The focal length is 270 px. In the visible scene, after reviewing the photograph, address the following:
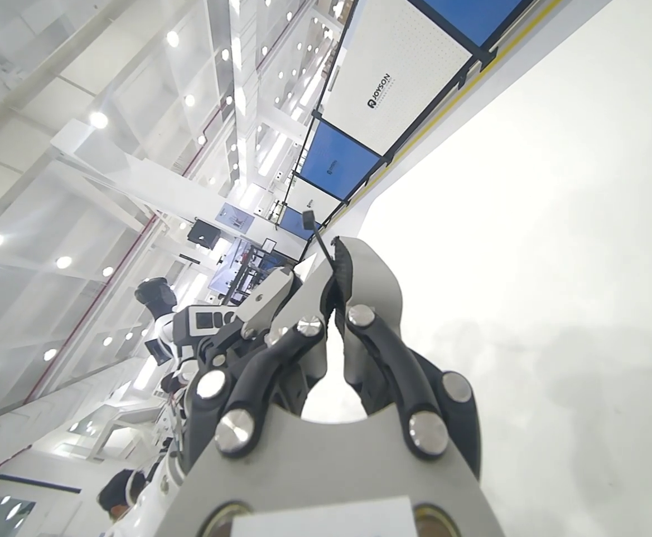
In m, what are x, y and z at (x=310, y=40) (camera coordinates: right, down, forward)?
(-0.304, -5.195, 5.521)

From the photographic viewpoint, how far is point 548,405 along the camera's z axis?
144mm

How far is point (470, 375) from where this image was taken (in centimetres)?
20.0

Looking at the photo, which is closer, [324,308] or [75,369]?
[324,308]

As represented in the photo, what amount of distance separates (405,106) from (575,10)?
1298mm

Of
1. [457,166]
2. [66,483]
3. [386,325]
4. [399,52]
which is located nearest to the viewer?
[386,325]

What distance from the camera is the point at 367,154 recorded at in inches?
115.25

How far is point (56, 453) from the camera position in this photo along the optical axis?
4524 mm

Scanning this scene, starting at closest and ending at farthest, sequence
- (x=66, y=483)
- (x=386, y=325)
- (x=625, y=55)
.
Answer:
(x=386, y=325)
(x=625, y=55)
(x=66, y=483)

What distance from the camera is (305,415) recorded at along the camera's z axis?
0.46 metres

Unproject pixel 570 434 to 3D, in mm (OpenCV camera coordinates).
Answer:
(132, 89, 131)

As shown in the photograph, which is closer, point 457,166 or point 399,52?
point 457,166

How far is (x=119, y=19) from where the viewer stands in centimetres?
341.5

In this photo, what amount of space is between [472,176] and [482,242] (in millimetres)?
116

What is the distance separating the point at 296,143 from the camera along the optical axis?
224.61 inches

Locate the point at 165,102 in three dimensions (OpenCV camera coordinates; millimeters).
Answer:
(-2747, -2896, 4383)

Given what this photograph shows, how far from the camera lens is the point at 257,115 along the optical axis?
5.63m

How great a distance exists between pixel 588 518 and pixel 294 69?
23.726 feet

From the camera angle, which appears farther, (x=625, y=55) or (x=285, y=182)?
(x=285, y=182)

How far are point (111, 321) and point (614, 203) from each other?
714.4cm

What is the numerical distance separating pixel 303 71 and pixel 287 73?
38.1 centimetres

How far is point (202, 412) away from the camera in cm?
6.9

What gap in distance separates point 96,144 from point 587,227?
4.78 meters
